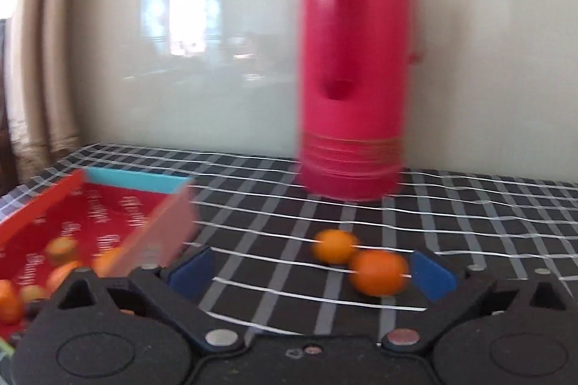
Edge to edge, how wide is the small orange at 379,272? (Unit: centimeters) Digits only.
4
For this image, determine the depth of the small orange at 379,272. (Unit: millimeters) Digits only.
212
